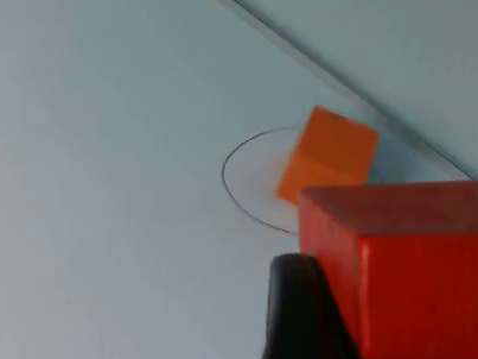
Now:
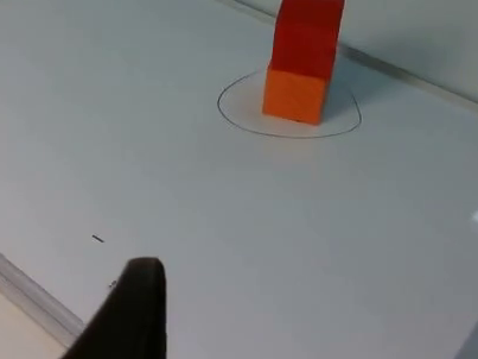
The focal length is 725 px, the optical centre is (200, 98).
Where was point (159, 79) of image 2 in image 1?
[155, 122]
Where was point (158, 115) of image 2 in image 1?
[148, 179]
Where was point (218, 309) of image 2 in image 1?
out of view
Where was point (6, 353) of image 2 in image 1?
out of view
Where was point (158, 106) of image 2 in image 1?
[150, 164]
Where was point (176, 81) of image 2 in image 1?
[175, 129]
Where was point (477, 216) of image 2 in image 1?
out of view
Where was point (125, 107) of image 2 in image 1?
[108, 159]
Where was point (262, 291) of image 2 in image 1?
out of view
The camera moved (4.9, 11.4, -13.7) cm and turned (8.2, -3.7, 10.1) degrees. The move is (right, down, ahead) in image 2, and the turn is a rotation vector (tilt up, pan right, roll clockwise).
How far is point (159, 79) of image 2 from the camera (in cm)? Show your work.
In image 1: (155, 122)
Lens distortion: small
With the camera's turn undone = (155, 122) rotated by (-8.2, 3.7, -10.1) degrees = (216, 230)
Parallax in y = 230 - 79 = 151 px
Pixels from centre = 230 - 98 = 132 px
Depth = (focal length × move down - pixels from centre × move ahead) / parallax = (725 × 11.4 - 132 × (-13.7)) / 151 = (8265 - (-1808.4)) / 151 = 10073.4 / 151 = 66.7 cm
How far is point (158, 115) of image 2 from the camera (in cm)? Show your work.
In image 1: (148, 179)
Lens distortion: small
With the camera's turn undone = (148, 179) rotated by (-8.2, 3.7, -10.1) degrees = (219, 290)
Parallax in y = 290 - 115 = 175 px
Pixels from centre = 290 - 98 = 192 px
Depth = (focal length × move down - pixels from centre × move ahead) / parallax = (725 × 11.4 - 192 × (-13.7)) / 175 = (8265 - (-2630.4)) / 175 = 10895.4 / 175 = 62.3 cm
